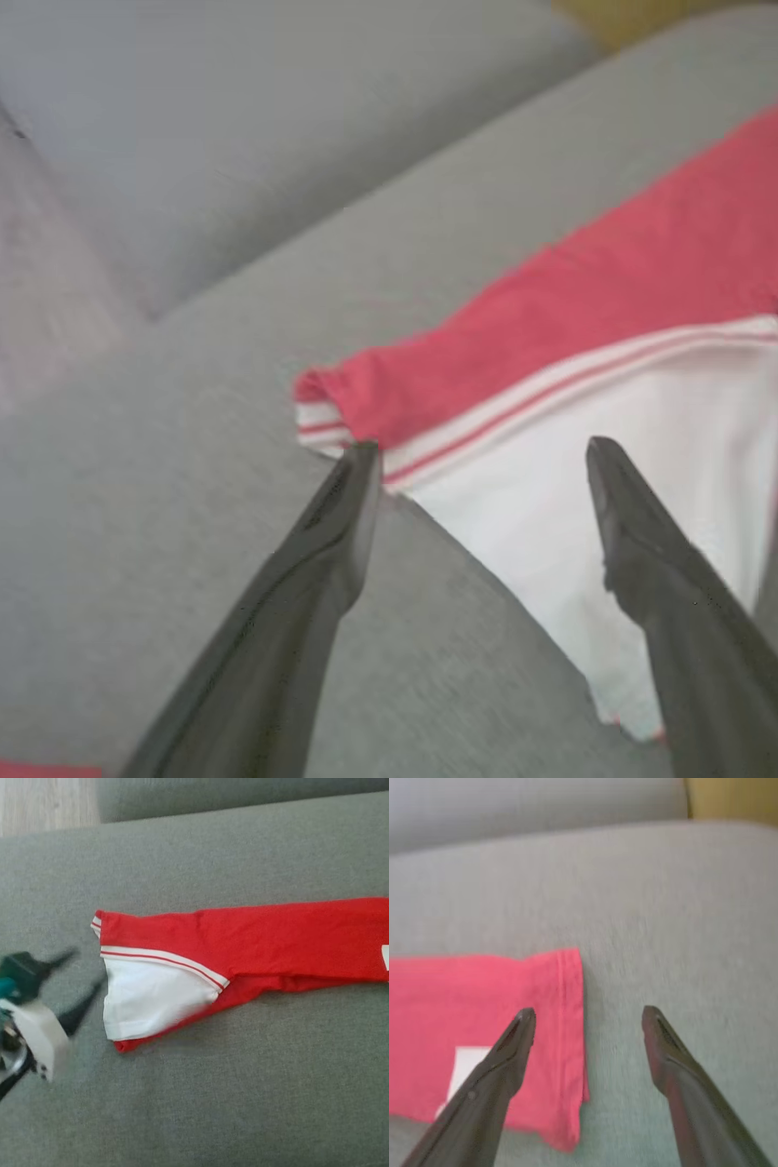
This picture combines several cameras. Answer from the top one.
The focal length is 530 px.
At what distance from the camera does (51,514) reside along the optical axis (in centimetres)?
25.6

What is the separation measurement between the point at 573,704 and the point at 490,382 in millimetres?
116

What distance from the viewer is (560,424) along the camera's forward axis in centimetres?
19.0

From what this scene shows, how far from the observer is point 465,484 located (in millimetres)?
192

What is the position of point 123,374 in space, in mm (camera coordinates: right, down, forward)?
(-143, -7, 317)

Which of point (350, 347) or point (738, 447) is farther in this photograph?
point (350, 347)

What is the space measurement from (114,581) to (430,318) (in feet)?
0.58

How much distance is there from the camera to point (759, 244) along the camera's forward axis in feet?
0.69

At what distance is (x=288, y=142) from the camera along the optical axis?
20.29 inches

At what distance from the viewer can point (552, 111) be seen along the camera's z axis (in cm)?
40.5

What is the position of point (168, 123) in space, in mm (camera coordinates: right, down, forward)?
(-222, -271, 589)

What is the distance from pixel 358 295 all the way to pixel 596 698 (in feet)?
0.74

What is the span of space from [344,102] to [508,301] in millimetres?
403

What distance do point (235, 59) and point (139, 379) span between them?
0.50 metres

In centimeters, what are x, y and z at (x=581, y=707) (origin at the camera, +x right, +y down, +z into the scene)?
(5.7, 9.6, 14.6)

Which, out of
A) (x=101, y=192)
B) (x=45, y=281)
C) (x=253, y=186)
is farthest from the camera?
(x=45, y=281)

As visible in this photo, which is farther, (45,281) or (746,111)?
(45,281)

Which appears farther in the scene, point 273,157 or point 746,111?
point 273,157

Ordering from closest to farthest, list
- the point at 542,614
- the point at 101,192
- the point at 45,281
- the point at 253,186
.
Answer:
1. the point at 542,614
2. the point at 253,186
3. the point at 101,192
4. the point at 45,281

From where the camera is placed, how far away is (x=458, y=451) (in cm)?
19.8

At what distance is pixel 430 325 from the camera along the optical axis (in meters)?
0.27

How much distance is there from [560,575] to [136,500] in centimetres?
18.3

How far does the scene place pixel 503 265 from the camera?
282 millimetres
